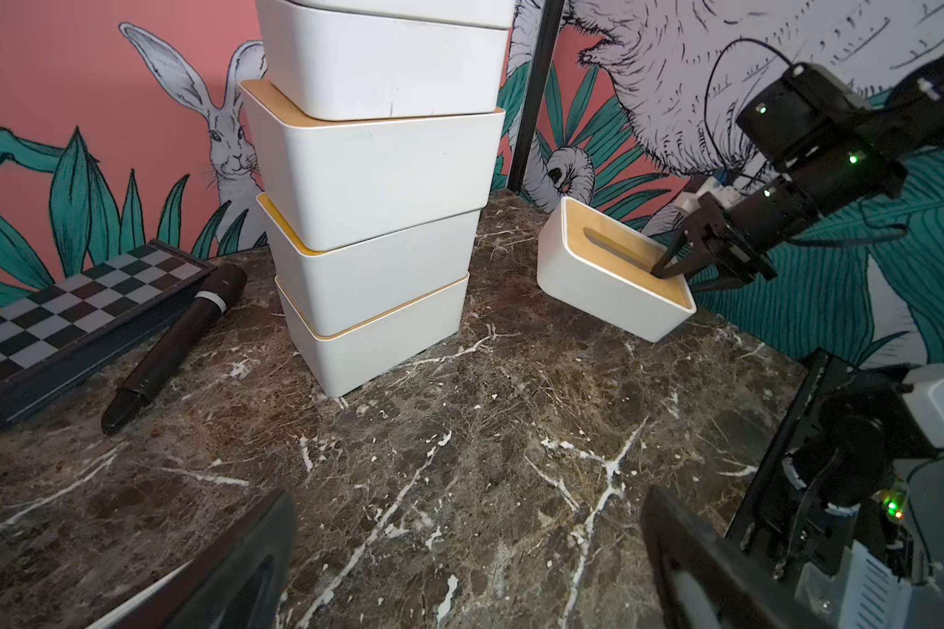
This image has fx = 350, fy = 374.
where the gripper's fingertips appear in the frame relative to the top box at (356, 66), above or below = Below.
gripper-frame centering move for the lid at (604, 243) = Right 17 cm and down 5 cm.
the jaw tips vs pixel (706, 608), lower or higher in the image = Higher.
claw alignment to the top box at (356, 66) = Left 7 cm and up 11 cm.
